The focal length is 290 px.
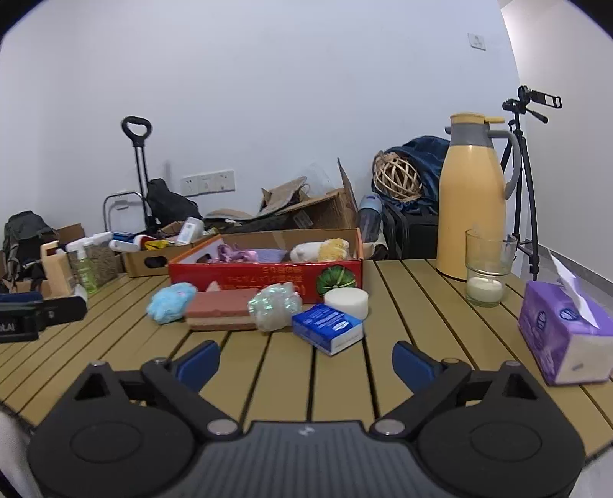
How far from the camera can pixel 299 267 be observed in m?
0.414

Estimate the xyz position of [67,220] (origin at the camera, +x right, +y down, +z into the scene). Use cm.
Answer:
(-141.7, -33.2, 121.3)

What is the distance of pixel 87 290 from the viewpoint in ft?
1.815

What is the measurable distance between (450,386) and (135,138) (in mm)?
1162

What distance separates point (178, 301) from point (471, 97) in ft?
4.389

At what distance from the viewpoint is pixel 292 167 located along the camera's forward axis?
1.097 meters

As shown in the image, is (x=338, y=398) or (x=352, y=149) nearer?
(x=338, y=398)

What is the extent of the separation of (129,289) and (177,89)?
0.991 meters

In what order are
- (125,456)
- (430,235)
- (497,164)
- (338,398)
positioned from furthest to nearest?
(430,235), (497,164), (338,398), (125,456)

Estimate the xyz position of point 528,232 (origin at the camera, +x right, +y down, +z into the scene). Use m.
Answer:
(1.084, -0.215, 1.075)

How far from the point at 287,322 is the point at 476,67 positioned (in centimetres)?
137.3

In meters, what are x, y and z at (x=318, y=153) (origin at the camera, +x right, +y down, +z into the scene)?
(0.044, -0.494, 1.069)

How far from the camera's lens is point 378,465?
0.044 m

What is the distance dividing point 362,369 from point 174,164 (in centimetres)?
121.7

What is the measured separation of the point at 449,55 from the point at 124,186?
1.648 metres

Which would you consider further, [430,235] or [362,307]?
[430,235]

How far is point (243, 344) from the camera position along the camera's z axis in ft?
1.133

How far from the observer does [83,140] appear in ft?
3.449

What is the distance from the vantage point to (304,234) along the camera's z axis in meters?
0.626

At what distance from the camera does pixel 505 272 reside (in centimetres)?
34.7

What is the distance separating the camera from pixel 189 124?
41.25 inches

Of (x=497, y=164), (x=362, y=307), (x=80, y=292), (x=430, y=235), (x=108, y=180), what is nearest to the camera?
(x=362, y=307)

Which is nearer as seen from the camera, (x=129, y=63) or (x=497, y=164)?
(x=497, y=164)
